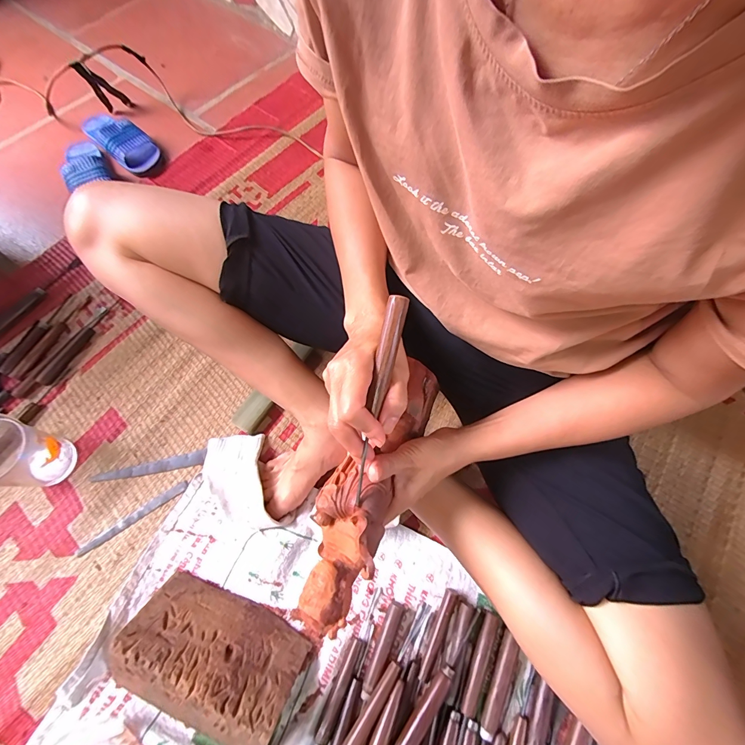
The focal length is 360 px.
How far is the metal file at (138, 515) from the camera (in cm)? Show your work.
Edge pixels: (75, 555), (188, 482)
True span across the line of sight ≈ 19.7 cm
Span in the image = √((188 - 75)² + (555 - 482)²) = 135 px
Distance = focal length × true span / span in the image = 360 × 19.7 / 135 = 52.5 cm
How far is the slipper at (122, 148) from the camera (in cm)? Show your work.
Edge pixels: (94, 116), (154, 167)
True span across the line of sight ≈ 18.0 cm
Span in the image = √((154 - 94)² + (167 - 116)²) = 79 px
Distance = focal length × true span / span in the image = 360 × 18.0 / 79 = 82.0 cm
